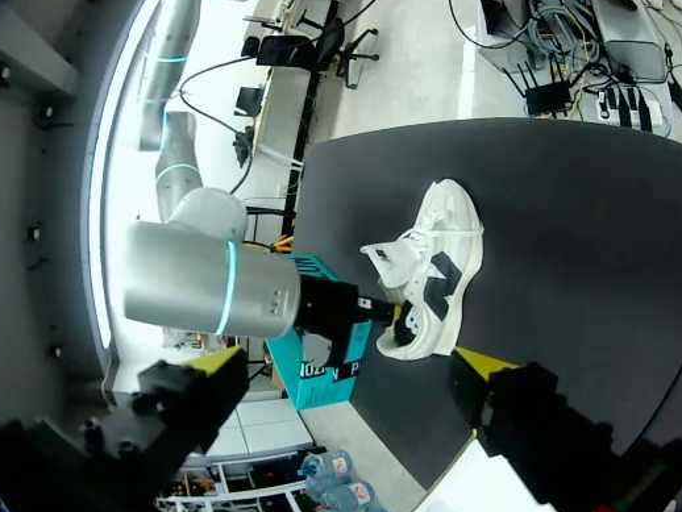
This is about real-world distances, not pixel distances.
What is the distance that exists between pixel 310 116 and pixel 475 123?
3249 millimetres

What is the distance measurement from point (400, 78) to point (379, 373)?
1.951m

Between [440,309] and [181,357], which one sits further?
[181,357]

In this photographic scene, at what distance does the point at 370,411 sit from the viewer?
606 millimetres

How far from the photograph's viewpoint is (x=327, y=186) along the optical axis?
0.876 meters

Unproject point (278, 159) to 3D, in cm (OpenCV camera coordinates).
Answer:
(-76.5, -117.5, 319.5)

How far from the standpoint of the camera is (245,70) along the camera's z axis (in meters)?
2.571

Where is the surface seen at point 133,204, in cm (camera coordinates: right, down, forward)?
(-241.8, -59.6, 253.1)

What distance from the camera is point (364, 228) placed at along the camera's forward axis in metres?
0.677

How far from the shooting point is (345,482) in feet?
6.174

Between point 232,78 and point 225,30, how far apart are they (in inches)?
28.22

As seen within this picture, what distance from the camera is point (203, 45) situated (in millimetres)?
2253

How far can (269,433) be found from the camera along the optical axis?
8.618 feet

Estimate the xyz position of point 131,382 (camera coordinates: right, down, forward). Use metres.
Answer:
(-2.772, 1.667, 2.585)

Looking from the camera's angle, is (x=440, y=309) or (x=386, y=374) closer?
(x=440, y=309)

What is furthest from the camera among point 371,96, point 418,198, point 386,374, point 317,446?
point 317,446

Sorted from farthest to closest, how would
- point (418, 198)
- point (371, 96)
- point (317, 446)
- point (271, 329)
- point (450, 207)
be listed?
point (317, 446) > point (371, 96) > point (418, 198) > point (450, 207) > point (271, 329)

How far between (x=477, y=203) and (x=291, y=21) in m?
3.165

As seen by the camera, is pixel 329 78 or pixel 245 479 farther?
pixel 329 78

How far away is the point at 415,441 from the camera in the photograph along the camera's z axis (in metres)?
0.461

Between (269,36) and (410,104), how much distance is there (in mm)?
1610

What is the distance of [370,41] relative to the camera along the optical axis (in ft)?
6.693

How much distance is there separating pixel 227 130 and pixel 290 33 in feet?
4.393
